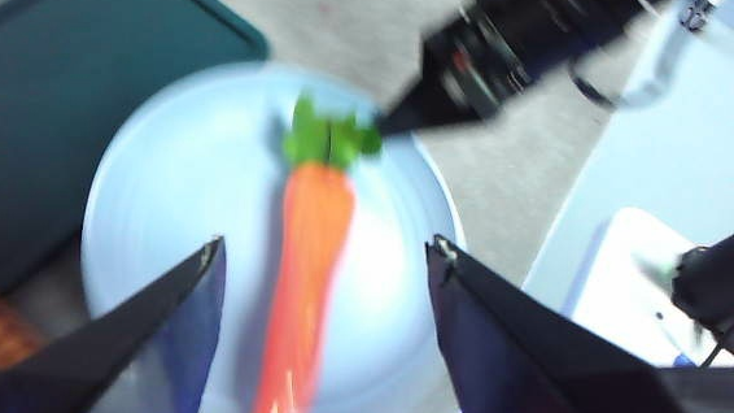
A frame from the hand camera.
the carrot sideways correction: left by 0.006 m
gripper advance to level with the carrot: 0.222 m
